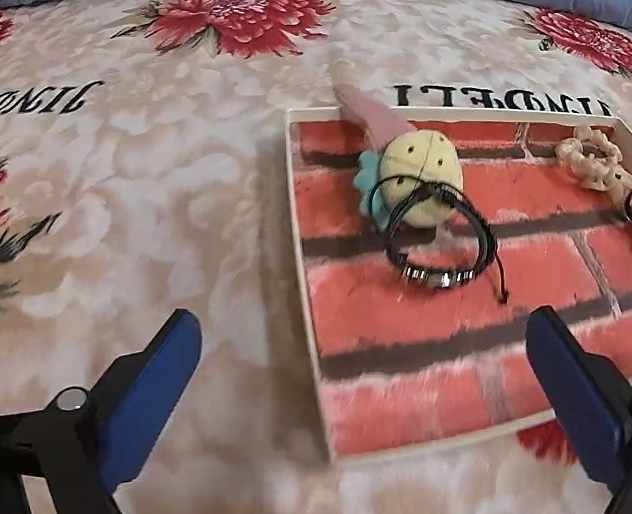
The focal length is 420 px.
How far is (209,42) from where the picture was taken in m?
0.421

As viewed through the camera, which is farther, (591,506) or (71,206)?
(71,206)

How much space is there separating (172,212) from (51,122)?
0.653 ft

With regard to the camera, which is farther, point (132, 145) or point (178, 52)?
point (178, 52)

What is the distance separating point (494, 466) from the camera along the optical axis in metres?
0.186

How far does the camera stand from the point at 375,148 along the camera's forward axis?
10.30 inches

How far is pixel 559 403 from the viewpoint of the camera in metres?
0.089

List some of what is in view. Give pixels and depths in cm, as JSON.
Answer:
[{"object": "yellow plush", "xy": [424, 171], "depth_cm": 24.6}, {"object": "floral blanket", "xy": [55, 187], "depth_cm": 28.8}]

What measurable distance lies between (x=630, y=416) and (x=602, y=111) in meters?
0.459

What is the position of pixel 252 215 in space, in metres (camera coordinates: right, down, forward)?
(-0.041, -0.026, 0.271)

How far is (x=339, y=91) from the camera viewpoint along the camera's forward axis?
11.73 inches

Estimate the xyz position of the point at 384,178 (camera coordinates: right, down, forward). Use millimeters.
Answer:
(41, -47, 249)

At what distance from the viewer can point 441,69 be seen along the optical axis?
0.409 m

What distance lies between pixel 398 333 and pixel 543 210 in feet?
0.526

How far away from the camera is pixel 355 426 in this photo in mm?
197

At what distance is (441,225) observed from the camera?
27.5cm

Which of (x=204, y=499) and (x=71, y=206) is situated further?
(x=71, y=206)

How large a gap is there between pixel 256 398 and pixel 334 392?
0.039m
